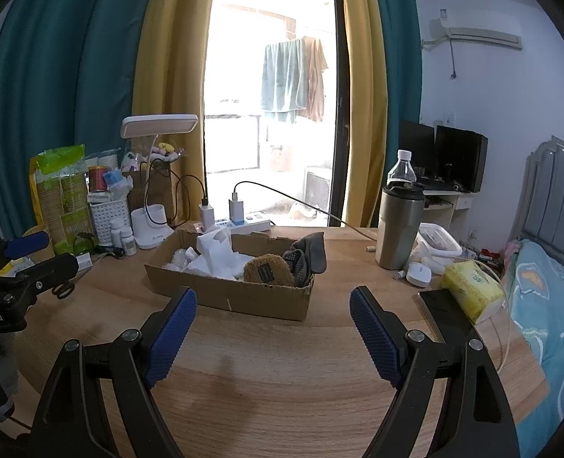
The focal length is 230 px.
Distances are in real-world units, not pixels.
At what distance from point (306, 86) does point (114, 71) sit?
1411mm

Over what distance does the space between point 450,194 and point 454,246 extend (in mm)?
1052

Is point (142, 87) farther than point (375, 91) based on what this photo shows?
No

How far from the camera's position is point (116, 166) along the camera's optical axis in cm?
58.2

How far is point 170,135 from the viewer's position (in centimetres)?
59.6

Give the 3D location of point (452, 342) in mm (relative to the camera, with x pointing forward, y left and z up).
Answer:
(236, -251, -166)

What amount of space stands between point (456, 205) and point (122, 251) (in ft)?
6.11

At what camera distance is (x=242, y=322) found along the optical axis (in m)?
0.31

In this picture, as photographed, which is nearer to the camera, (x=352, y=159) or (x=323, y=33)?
(x=352, y=159)

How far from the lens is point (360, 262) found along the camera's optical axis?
0.46 metres

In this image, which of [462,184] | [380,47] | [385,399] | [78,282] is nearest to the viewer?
[385,399]

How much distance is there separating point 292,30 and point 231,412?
2.19 meters

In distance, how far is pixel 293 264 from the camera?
1.161 feet

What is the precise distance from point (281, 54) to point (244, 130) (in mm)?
765

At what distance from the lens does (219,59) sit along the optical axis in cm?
148.8

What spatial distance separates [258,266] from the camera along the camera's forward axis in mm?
313

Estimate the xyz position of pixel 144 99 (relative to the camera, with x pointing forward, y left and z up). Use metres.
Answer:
(0.527, 0.414, 0.394)

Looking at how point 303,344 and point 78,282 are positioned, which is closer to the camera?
point 303,344

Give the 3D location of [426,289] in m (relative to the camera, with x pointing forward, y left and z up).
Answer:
(0.359, -0.270, -0.114)

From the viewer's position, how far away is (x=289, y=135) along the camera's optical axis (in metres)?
1.88

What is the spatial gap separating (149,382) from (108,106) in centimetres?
82.8

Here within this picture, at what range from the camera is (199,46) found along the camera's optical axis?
0.51 m

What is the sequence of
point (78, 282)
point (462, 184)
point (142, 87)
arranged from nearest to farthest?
point (78, 282)
point (142, 87)
point (462, 184)
